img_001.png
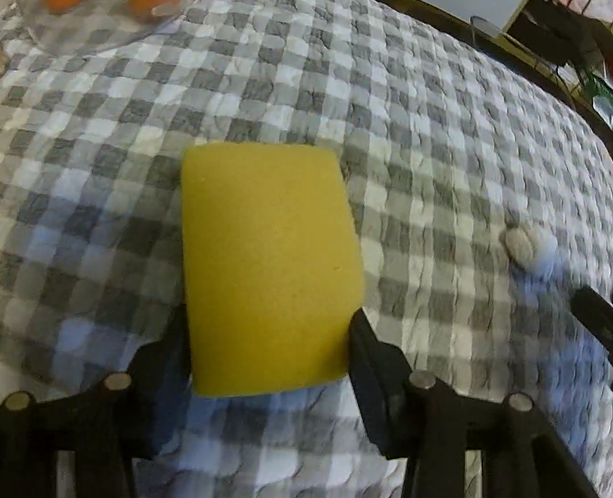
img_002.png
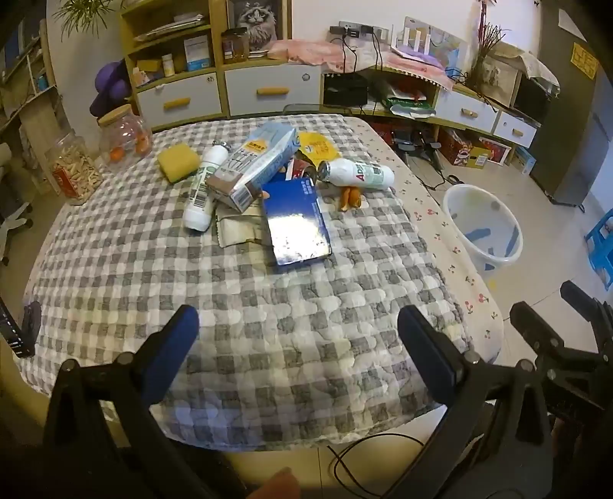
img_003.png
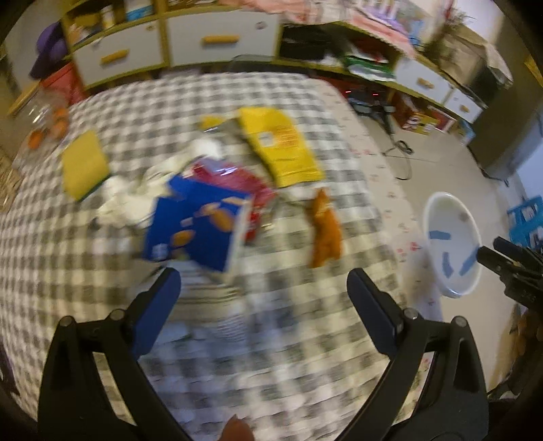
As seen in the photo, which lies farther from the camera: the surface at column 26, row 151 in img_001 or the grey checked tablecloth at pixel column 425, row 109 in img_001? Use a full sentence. Of the surface at column 26, row 151 in img_001 and the grey checked tablecloth at pixel column 425, row 109 in img_001, the one with the larger depth is the grey checked tablecloth at pixel column 425, row 109 in img_001.
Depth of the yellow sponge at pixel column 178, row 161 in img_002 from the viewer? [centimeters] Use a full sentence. The estimated depth of the yellow sponge at pixel column 178, row 161 in img_002 from the camera is 33.0 cm.
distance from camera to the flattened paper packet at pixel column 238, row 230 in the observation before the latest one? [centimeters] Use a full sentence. The range from the camera to the flattened paper packet at pixel column 238, row 230 in the observation before the latest one is 26.4 cm.
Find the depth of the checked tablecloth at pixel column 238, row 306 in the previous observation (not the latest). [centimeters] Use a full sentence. The camera is separated from the checked tablecloth at pixel column 238, row 306 in the previous observation (not the latest) by 21.9 cm.
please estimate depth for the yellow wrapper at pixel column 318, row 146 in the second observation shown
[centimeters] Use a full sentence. The yellow wrapper at pixel column 318, row 146 in the second observation shown sits 37.4 cm from the camera.
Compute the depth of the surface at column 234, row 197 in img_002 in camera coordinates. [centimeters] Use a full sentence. The surface at column 234, row 197 in img_002 has a depth from the camera of 23.4 cm.
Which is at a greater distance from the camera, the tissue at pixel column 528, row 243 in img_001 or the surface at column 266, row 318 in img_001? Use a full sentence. Of the tissue at pixel column 528, row 243 in img_001 and the surface at column 266, row 318 in img_001, the more distant from the viewpoint is the tissue at pixel column 528, row 243 in img_001.
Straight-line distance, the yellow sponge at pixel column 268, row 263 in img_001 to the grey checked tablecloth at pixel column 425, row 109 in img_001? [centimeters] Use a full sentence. As the crow flies, the yellow sponge at pixel column 268, row 263 in img_001 to the grey checked tablecloth at pixel column 425, row 109 in img_001 is 17.5 cm.
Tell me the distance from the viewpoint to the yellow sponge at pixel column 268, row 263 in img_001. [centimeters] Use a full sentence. Seen from the camera, the yellow sponge at pixel column 268, row 263 in img_001 lies at a depth of 10.7 cm.
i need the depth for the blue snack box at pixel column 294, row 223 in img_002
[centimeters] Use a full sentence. The range from the camera to the blue snack box at pixel column 294, row 223 in img_002 is 23.6 cm.
